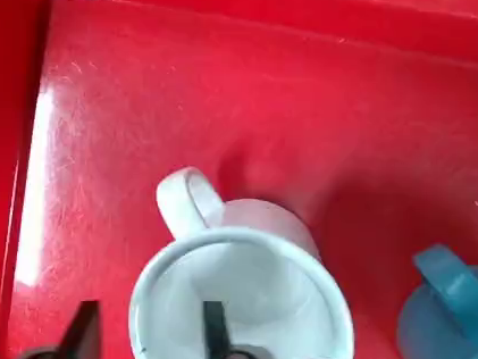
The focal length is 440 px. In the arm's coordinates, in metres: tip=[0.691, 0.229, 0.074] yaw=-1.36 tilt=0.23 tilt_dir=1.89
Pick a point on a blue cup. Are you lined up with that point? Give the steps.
Blue cup: at (472, 347)
Where the gripper would land: (163, 303)
Gap right in the picture ≈ 0.103 m
Gap up in the picture ≈ -0.001 m
Picture right, in the arm's axes = (cos(yaw), sin(yaw)) = (cos(-1.36), sin(-1.36)) = (0.209, -0.978)
Picture up, in the arm's axes = (-sin(yaw), cos(yaw)) = (0.978, 0.209)
Move = gap right · picture right + gap up · picture up = 0.103 · (0.209, -0.978) + (-0.001) · (0.978, 0.209) = (0.021, -0.101) m
Goal = tip + move = (0.691, 0.229) + (0.021, -0.101) = (0.712, 0.128) m
Length of the move = √(0.021² + (-0.101)²) = 0.103 m
Lined up (within 0.02 m)? 0.103 ≥ 0.02, so no
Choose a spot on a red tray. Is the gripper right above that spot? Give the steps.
Red tray: at (153, 74)
Where the gripper would land: (163, 303)
Gap right in the picture ≈ -0.018 m
Gap up in the picture ≈ 0.090 m
Picture right, in the arm's axes = (cos(yaw), sin(yaw)) = (cos(-1.36), sin(-1.36)) = (0.209, -0.978)
Picture up, in the arm's axes = (-sin(yaw), cos(yaw)) = (0.978, 0.209)
Move = gap right · picture right + gap up · picture up = -0.018 · (0.209, -0.978) + 0.090 · (0.978, 0.209) = (0.084, 0.036) m
Goal = tip + move = (0.691, 0.229) + (0.084, 0.036) = (0.775, 0.265) m
Length of the move = √(0.084² + 0.036²) = 0.091 m
Lined up (within 0.02 m)? 0.091 ≥ 0.02, so no
